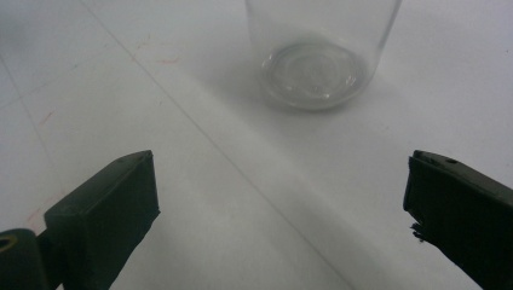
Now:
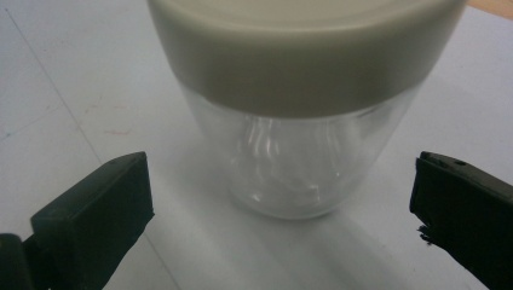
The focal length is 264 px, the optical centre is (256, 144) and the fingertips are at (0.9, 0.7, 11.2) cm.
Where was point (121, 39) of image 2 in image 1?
out of view
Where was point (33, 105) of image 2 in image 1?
[92, 44]
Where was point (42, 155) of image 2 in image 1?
[107, 79]
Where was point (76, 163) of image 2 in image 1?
[136, 84]
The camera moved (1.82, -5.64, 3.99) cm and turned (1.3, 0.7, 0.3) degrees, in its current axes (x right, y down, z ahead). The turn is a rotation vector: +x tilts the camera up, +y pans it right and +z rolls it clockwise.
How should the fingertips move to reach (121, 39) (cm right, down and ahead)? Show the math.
Match in image 1: out of view, so can't triangulate
Depth by eye ≈ 24.0 cm
Right of the camera ≈ -12.3 cm
Down from the camera ≈ -9.7 cm
Offset = (right, down, depth) − fingertips = (-12.3, -9.7, 24.0) − (0.9, 0.7, 11.2) = (-13.2, -10.4, 12.8) cm
If I closed now, would that point be between the fingertips? no
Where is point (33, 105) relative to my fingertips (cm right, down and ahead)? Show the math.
Match in image 1: (92, 44)
Lens distortion: small
Without the rotation = (92, 44) rotated by (-1.3, -0.7, -0.3) degrees = (88, 51)
Disparity in x = 88 − 33 = 55 px
Pixels from centre = 88 − 256 = -168 px
Depth = (focal length × move right − pixels from centre × move ahead) / disparity = (264 × 1.82 − (-168) × 3.99) / 55 = (480.48 − (-670.32)) / 55 = 1150.8 / 55 = 20.9 cm
Right of the camera = (x − centre x) × depth / focal length = (33 − 256) × 20.9 / 264 = -17.7 cm
Down from the camera = (y − centre y) × depth / focal length = (105 − 144) × 20.9 / 264 = -3.1 cm
Offset = (right, down, depth) − fingertips = (-17.7, -3.1, 20.9) − (0.9, 0.7, 11.2) = (-18.6, -3.8, 9.7) cm
If I closed now, would that point be between the fingertips? no
